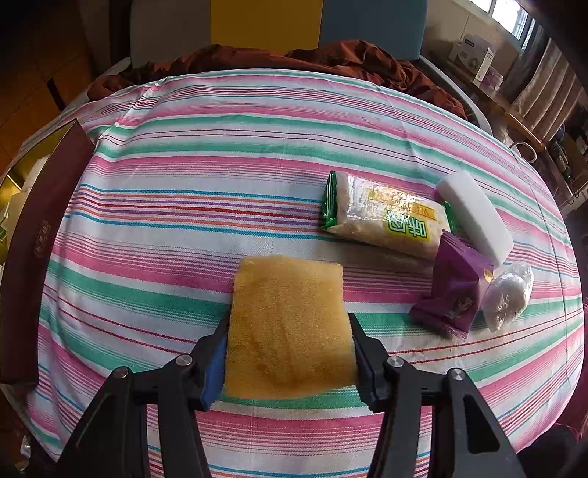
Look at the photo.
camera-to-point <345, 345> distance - 9.0cm
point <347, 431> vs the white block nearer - point <347, 431>
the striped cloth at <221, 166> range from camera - 16.6cm
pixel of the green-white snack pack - <386, 217>
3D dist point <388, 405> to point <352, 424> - 5.8cm
